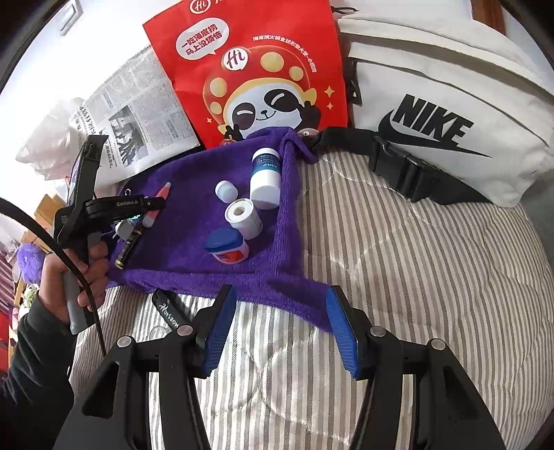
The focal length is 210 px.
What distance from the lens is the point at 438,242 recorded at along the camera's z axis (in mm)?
164

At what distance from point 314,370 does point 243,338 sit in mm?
64

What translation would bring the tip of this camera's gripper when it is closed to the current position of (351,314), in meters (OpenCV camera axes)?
(0.030, -0.002, -0.043)

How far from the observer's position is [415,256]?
164 mm

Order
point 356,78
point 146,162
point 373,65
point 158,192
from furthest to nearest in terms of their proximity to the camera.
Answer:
point 158,192 → point 146,162 → point 356,78 → point 373,65

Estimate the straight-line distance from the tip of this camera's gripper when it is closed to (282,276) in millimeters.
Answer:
19

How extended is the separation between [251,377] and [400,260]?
15.9 centimetres

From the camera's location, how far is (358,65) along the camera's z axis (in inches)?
7.22

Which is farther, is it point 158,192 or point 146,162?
point 158,192

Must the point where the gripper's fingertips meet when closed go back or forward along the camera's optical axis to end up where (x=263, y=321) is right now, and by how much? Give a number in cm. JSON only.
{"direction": "forward", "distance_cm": 3.9}

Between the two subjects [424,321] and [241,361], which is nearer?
[424,321]

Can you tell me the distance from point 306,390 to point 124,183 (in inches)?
19.62

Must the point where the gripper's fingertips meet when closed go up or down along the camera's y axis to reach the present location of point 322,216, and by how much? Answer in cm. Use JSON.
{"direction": "up", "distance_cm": 5.6}

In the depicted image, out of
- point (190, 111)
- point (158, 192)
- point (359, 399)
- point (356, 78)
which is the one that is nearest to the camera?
point (359, 399)

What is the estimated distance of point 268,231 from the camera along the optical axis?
0.707 ft

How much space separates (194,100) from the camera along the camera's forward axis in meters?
0.24

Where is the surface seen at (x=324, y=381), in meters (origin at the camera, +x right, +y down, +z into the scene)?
(0.032, 0.107, 0.129)

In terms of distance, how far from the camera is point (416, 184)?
180 millimetres

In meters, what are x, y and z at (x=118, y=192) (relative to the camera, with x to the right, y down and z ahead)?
(-0.361, -0.097, 0.369)

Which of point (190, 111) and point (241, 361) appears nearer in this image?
point (241, 361)

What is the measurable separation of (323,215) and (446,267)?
0.437ft

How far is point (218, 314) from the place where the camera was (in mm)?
88

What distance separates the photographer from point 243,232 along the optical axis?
0.673 feet

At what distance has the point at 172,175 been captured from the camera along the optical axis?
317mm

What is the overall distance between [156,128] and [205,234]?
0.21 m

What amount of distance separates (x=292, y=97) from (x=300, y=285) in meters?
0.23

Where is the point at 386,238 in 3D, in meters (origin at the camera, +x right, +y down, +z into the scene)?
(0.099, 0.002, 0.184)
